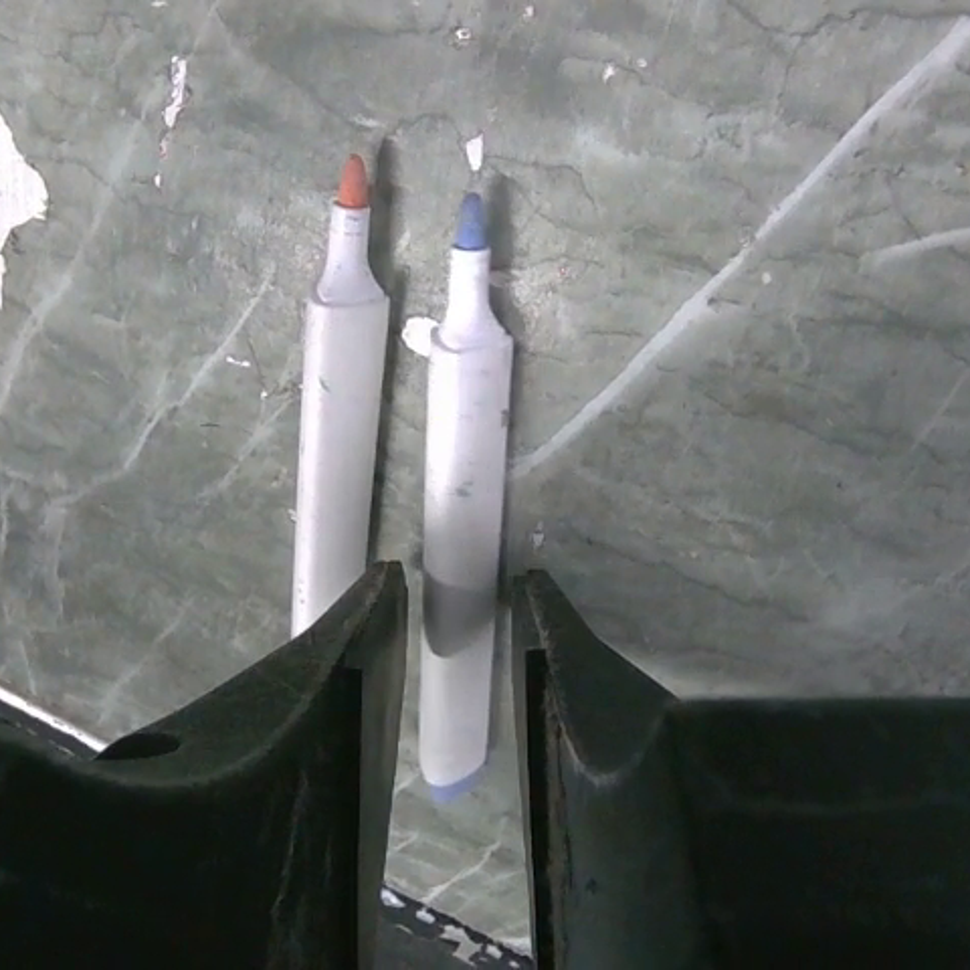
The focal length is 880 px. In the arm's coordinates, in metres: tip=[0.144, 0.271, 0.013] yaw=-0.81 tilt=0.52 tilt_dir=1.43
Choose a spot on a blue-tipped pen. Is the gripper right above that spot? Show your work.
Blue-tipped pen: pixel (467, 427)
Spot straight below the gripper: (460, 590)
Offset right in the image: about 0.001 m
Offset up in the image: about 0.030 m
Image right, in the arm's axes = (cos(yaw), sin(yaw)) = (cos(-0.81), sin(-0.81)) = (0.689, -0.724)
Image up, in the arm's axes = (-sin(yaw), cos(yaw)) = (0.724, 0.689)
Move = offset right * image right + offset up * image up = 0.001 * (0.689, -0.724) + 0.030 * (0.724, 0.689) = (0.022, 0.020) m
Goal = tip + move = (0.144, 0.271) + (0.022, 0.020) = (0.166, 0.291) m
Distance to move = sqrt(0.022^2 + 0.020^2) = 0.030 m
Lined up (within 0.02 m)? 0.030 >= 0.02, so no
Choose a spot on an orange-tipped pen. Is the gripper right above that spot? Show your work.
Orange-tipped pen: pixel (336, 405)
Spot straight below the gripper: (460, 590)
Offset right in the image: about -0.021 m
Offset up in the image: about 0.032 m
Image right, in the arm's axes = (cos(yaw), sin(yaw)) = (cos(-0.81), sin(-0.81)) = (0.689, -0.724)
Image up, in the arm's axes = (-sin(yaw), cos(yaw)) = (0.724, 0.689)
Move = offset right * image right + offset up * image up = -0.021 * (0.689, -0.724) + 0.032 * (0.724, 0.689) = (0.009, 0.037) m
Goal = tip + move = (0.144, 0.271) + (0.009, 0.037) = (0.153, 0.308) m
Distance to move = sqrt(0.009^2 + 0.037^2) = 0.038 m
Lined up (within 0.02 m)? 0.038 >= 0.02, so no
